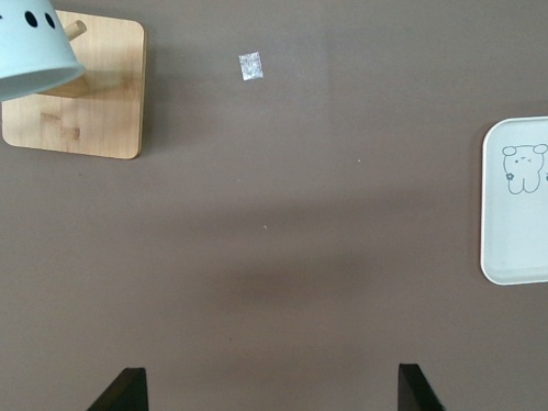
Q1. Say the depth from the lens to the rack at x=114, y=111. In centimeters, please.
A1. 52.2 cm, roughly.

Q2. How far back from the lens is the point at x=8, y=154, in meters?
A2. Estimated at 0.542 m.

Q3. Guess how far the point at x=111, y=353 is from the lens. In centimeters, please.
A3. 58.8 cm from the camera.

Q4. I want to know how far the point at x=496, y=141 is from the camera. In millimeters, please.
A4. Estimated at 518 mm.

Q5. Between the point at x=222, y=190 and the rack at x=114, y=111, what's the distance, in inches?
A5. I'd say 6.2 in.

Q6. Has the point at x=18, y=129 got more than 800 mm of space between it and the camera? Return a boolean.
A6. false

